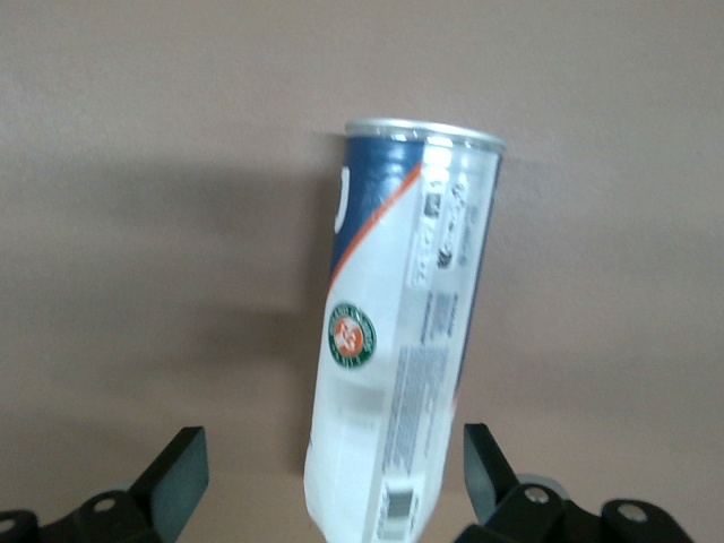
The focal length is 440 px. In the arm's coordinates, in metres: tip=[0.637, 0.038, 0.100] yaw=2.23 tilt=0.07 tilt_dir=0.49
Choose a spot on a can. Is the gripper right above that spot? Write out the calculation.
Can: at (395, 339)
Where the gripper would land: (341, 389)
Error right in the picture: about 0.025 m
Error up in the picture: about 0.025 m
Picture right, in the arm's axes = (cos(yaw), sin(yaw)) = (cos(2.23), sin(2.23)) = (-0.612, 0.790)
Picture up, in the arm's axes = (-sin(yaw), cos(yaw)) = (-0.790, -0.612)
Move = error right * picture right + error up * picture up = 0.025 * (-0.612, 0.790) + 0.025 * (-0.790, -0.612) = (-0.035, 0.004) m
Target = tip + move = (0.637, 0.038) + (-0.035, 0.004) = (0.602, 0.042) m
Length of the move = sqrt((-0.035)^2 + 0.004^2) = 0.035 m
Lined up (within 0.02 m)? 0.035 >= 0.02, so no
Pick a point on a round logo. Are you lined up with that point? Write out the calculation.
Round logo: at (352, 336)
Where the gripper would land: (341, 389)
Error right in the picture: about 0.006 m
Error up in the picture: about 0.026 m
Picture right, in the arm's axes = (cos(yaw), sin(yaw)) = (cos(2.23), sin(2.23)) = (-0.612, 0.790)
Picture up, in the arm's axes = (-sin(yaw), cos(yaw)) = (-0.790, -0.612)
Move = error right * picture right + error up * picture up = 0.006 * (-0.612, 0.790) + 0.026 * (-0.790, -0.612) = (-0.024, -0.011) m
Target = tip + move = (0.637, 0.038) + (-0.024, -0.011) = (0.613, 0.027) m
Length of the move = sqrt((-0.024)^2 + (-0.011)^2) = 0.026 m
Lined up (within 0.02 m)? 0.026 >= 0.02, so no
